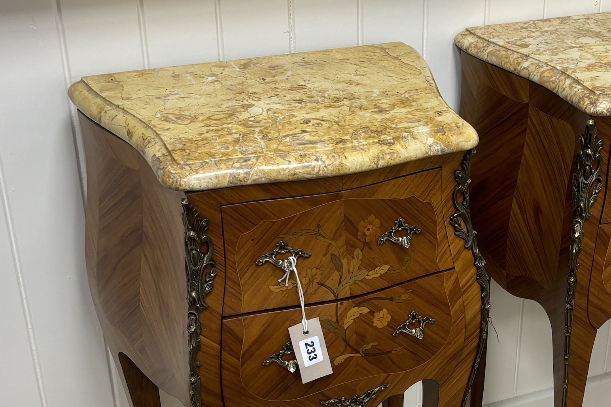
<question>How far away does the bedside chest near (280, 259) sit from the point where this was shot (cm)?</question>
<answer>The bedside chest near (280, 259) sits about 171.8 cm away.</answer>
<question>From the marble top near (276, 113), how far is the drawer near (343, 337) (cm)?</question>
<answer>~29.0 cm</answer>
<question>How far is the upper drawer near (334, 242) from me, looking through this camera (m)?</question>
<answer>1.734 m, roughly.</answer>
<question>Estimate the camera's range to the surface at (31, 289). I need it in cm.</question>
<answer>Approximately 199.5 cm.</answer>
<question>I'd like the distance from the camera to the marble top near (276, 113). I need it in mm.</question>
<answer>Maybe 1778 mm.</answer>
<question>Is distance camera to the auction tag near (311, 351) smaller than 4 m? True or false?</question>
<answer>true</answer>
